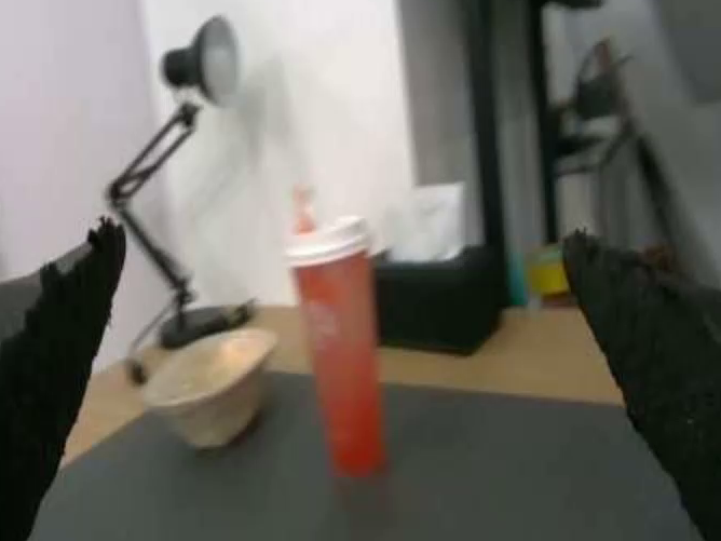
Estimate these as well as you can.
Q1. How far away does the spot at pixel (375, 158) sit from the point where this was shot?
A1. 991 mm

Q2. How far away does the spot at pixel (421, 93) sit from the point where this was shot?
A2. 987 mm

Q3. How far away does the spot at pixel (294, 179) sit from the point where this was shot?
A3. 1094 mm

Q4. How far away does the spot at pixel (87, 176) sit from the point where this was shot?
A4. 1214 mm

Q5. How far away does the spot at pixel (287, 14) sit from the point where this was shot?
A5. 1032 mm

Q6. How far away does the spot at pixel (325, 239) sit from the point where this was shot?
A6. 498 mm

